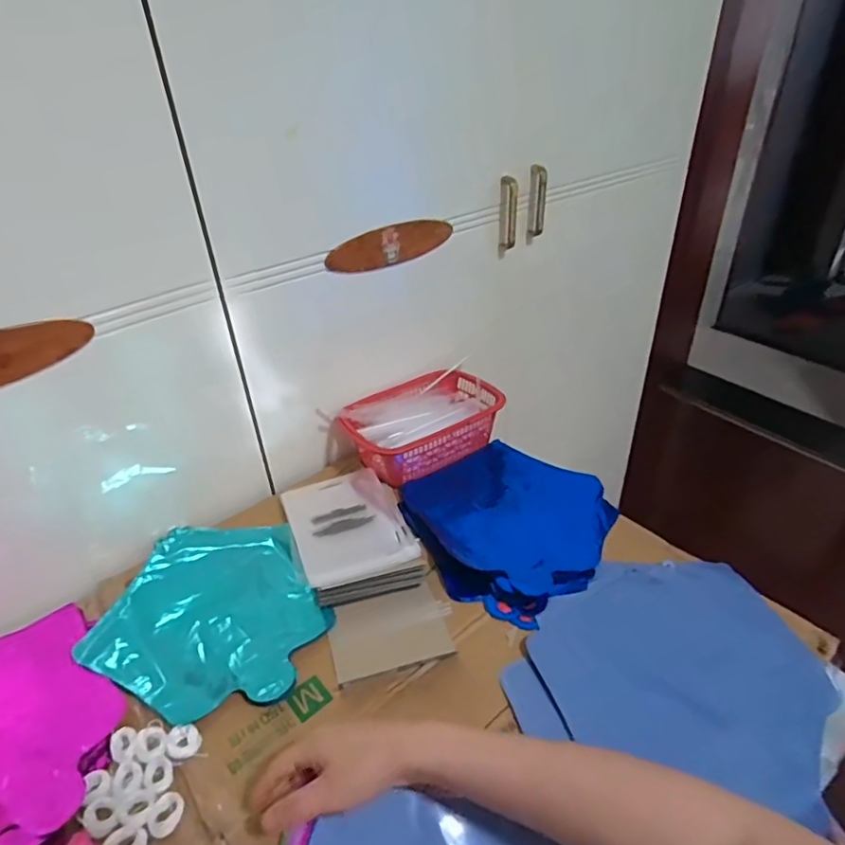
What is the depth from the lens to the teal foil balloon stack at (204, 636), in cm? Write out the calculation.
Opposite edges: (287, 525), (144, 704)
Real span across the line of sight ~ 23.8 cm
Span in pixels = sqrt((287 - 144)**2 + (704 - 525)**2) = 229 px
Focal length ~ 560 px
Depth = focal length * real span / span in pixels = 560 * 23.8 / 229 = 58.2 cm
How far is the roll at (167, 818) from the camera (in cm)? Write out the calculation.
Opposite edges: (175, 791), (157, 839)
Real span across the line of sight ~ 3.9 cm
Span in pixels = sqrt((175 - 157)**2 + (839 - 791)**2) = 51 px
Depth = focal length * real span / span in pixels = 560 * 3.9 / 51 = 42.8 cm
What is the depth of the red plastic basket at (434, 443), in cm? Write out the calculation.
Opposite edges: (359, 458), (505, 395)
Real span across the line of sight ~ 22.1 cm
Span in pixels = sqrt((505 - 359)**2 + (458 - 395)**2) = 159 px
Depth = focal length * real span / span in pixels = 560 * 22.1 / 159 = 77.8 cm
